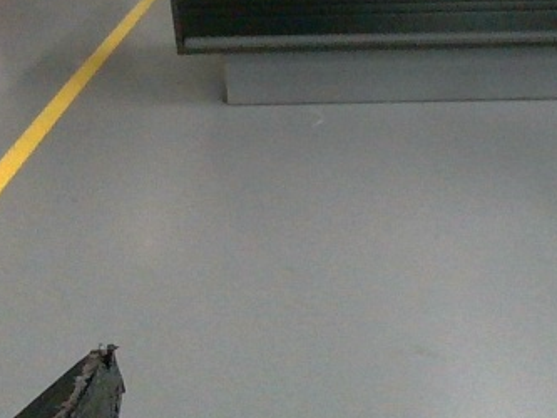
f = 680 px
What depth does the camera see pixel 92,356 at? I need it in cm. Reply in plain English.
The estimated depth of pixel 92,356 from the camera is 10.0cm.

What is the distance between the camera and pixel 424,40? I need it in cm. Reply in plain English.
The distance between the lens and pixel 424,40 is 144.7cm.

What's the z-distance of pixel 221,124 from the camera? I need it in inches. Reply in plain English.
The camera is separated from pixel 221,124 by 61.3in.

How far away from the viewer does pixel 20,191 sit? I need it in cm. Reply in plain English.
Pixel 20,191 has a depth from the camera of 132.5cm.

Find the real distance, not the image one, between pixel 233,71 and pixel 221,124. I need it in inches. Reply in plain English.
Pixel 233,71 and pixel 221,124 are 5.0in apart.

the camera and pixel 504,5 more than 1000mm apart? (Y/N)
Y

